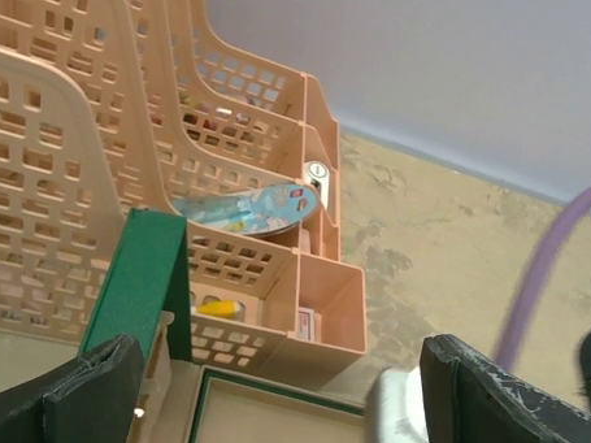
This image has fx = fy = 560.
Prompt: What's the as-the-crow-flies distance from the spot at pixel x=9, y=227 to the spot at pixel x=68, y=437? Give it in centimetres. Use a full sentence.
Response: The spot at pixel x=9, y=227 and the spot at pixel x=68, y=437 sit about 26.4 cm from each other.

Prompt: depth check: the spot at pixel x=270, y=438 vs the spot at pixel x=68, y=437, which is farther
Use a full sentence.
Response: Of the spot at pixel x=270, y=438 and the spot at pixel x=68, y=437, the one farther from the camera is the spot at pixel x=270, y=438.

Prompt: Estimate depth: the spot at pixel x=66, y=299. Give it in centimetres. Use a full sentence.
Response: In camera coordinates, the spot at pixel x=66, y=299 has a depth of 39.4 cm.

Prompt: How far does the camera sit from the spot at pixel x=350, y=11? Give it in centimetres. Use a full sentence.
Response: The distance from the camera to the spot at pixel x=350, y=11 comes out to 63.8 cm.

Prompt: Length of the straight line joining the spot at pixel x=270, y=438 and the spot at pixel x=66, y=299? Give it in centimetres. Use a full sentence.
Response: The spot at pixel x=270, y=438 and the spot at pixel x=66, y=299 sit about 18.2 cm from each other.

Prompt: Find the distance between the spot at pixel x=101, y=29 and the camera. Give it in centimetres. Use a full sentence.
Response: The range from the camera to the spot at pixel x=101, y=29 is 32.2 cm.

Prompt: Roughly how far is the spot at pixel x=101, y=29 from the spot at pixel x=83, y=163 in the actual scene? Give it in centimetres. Use a full sentence.
Response: The direct distance between the spot at pixel x=101, y=29 and the spot at pixel x=83, y=163 works out to 8.7 cm.

